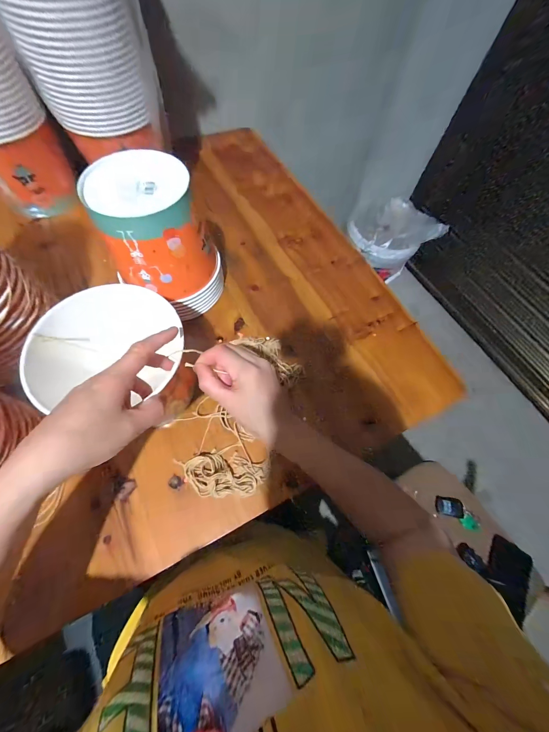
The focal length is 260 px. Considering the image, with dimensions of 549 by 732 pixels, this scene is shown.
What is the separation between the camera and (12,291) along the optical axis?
12.84 inches

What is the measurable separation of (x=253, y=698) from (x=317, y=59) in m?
1.533

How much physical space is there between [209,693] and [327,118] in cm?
152.4

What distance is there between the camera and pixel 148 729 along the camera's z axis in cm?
16.2

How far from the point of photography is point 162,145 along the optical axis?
481 mm

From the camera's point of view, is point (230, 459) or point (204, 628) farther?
point (230, 459)

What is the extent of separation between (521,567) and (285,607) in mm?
683

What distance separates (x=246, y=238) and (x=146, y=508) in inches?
20.19

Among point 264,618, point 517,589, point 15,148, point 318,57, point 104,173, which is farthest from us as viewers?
point 318,57

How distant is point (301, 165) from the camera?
3.981 ft

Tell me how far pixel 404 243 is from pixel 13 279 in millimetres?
1197

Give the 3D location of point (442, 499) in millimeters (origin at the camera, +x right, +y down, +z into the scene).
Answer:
(407, 323, 628)

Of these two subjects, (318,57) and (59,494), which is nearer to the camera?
(59,494)

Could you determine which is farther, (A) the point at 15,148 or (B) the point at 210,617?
(A) the point at 15,148

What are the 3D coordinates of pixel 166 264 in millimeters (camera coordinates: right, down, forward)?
(-148, -139, 355)

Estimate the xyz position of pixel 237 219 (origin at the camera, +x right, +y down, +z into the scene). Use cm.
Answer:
(-8.1, -32.1, 56.8)

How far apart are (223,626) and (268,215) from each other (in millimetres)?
678

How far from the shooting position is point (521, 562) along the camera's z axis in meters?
0.572

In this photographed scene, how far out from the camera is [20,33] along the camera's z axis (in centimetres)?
35.7

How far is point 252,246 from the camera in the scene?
1.774ft

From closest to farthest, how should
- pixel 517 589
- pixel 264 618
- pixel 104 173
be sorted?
1. pixel 264 618
2. pixel 104 173
3. pixel 517 589

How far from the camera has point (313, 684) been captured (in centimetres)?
16.8

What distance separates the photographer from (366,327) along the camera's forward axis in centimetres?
46.4
